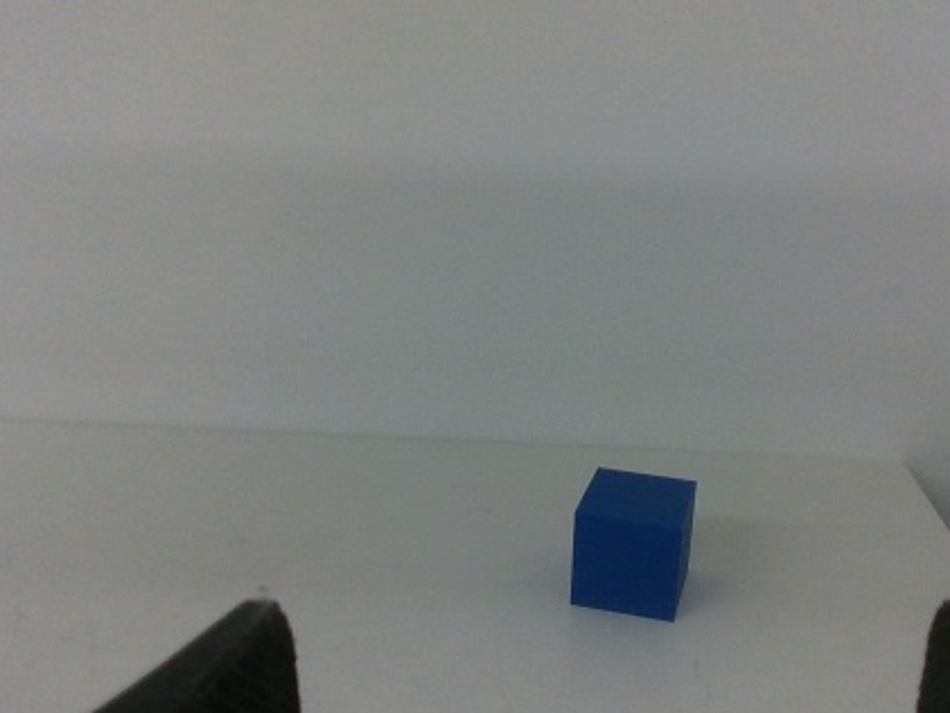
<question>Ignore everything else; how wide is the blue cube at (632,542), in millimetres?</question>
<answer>I'd say 53 mm.</answer>
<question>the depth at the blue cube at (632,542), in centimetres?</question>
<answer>About 46.0 cm from the camera.</answer>
